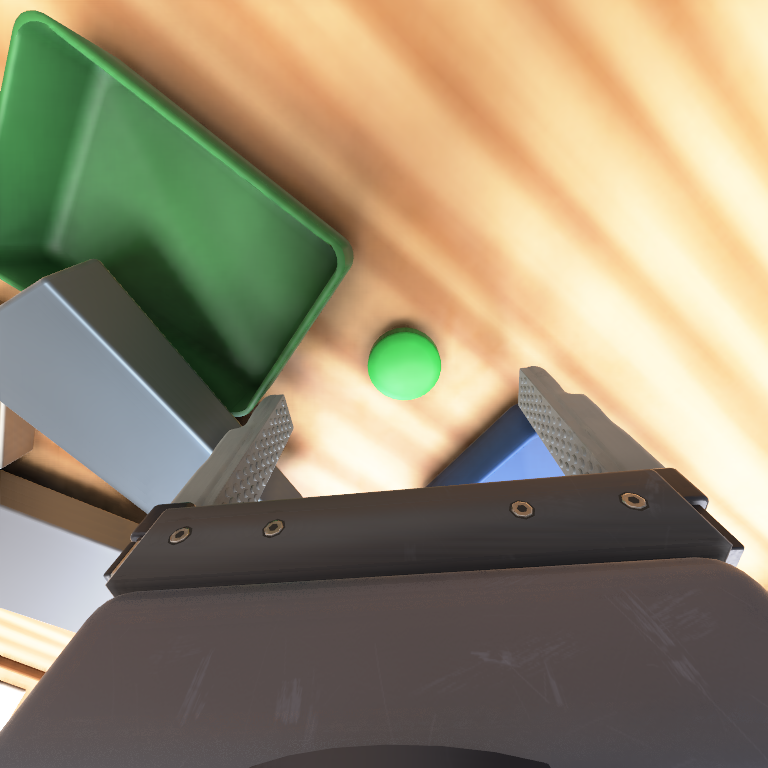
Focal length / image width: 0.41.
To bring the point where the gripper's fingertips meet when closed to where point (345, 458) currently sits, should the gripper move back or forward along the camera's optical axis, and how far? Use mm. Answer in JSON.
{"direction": "forward", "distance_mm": 57}

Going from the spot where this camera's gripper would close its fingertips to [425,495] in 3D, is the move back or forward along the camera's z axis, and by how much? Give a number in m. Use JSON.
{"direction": "back", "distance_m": 0.090}

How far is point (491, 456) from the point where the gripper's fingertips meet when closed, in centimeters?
6.3

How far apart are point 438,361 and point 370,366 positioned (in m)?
0.036

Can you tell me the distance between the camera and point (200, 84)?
14.3cm

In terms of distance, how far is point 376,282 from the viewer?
17.4 centimetres

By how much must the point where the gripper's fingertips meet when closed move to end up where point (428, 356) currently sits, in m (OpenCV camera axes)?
(0.015, -0.022, 0.013)

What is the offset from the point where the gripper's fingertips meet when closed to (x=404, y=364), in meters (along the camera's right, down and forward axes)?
(0.003, -0.018, 0.015)

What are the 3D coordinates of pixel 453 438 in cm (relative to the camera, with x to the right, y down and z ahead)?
(4.3, 3.4, 21.1)

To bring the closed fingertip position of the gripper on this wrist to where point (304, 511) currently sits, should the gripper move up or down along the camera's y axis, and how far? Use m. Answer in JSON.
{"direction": "down", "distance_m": 0.020}

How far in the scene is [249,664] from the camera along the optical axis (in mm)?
48

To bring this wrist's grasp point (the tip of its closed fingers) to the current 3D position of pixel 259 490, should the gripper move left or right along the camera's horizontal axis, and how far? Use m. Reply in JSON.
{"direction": "left", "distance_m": 0.055}

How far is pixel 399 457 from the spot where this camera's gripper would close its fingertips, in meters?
0.068

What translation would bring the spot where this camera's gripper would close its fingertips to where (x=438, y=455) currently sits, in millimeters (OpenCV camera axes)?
(27, 38, 53)

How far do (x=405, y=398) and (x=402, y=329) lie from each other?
0.125 feet

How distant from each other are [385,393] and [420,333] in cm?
3.8

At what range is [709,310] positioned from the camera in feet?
0.567

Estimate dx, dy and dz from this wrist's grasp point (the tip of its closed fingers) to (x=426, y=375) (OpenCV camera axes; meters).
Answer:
(0.015, -0.012, 0.017)

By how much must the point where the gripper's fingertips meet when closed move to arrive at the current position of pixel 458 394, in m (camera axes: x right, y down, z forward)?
(0.036, -0.001, 0.035)

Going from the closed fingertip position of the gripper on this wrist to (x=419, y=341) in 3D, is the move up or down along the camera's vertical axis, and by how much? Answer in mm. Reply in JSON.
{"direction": "up", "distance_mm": 29}
